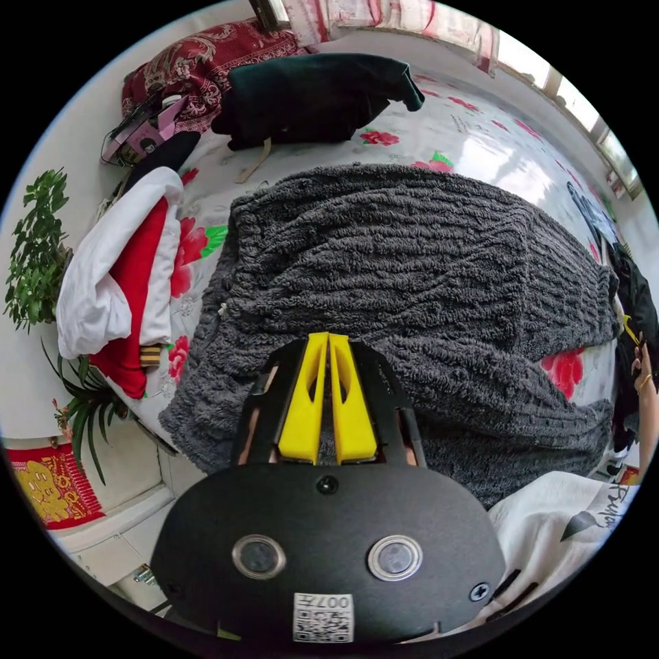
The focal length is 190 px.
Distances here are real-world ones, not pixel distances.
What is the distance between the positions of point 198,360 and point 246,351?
0.295 ft

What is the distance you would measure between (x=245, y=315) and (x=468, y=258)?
302mm

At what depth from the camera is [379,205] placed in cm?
23.4

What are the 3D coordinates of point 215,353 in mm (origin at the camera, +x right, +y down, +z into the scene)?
(-156, 26, 227)

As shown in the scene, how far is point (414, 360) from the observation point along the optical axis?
0.601 ft

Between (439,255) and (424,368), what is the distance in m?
0.154

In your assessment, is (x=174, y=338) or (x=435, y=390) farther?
(x=174, y=338)

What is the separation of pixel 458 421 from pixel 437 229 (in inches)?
9.83

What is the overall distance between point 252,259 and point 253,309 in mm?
78

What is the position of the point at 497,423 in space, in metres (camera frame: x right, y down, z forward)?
(0.175, 0.095, 0.147)

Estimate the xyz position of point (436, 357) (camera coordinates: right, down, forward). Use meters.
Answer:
(0.104, 0.023, 0.178)

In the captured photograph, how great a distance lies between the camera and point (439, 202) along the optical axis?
23.0cm

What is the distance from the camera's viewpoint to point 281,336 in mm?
231

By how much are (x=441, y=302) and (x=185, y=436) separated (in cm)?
38.0

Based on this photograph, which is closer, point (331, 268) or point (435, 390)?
point (435, 390)

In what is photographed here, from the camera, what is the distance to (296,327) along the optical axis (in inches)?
9.07

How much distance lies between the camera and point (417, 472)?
4.8 cm

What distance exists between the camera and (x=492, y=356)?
0.158 m

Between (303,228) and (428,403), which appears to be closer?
(428,403)

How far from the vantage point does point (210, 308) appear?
251 millimetres

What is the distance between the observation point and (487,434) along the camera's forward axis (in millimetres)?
159
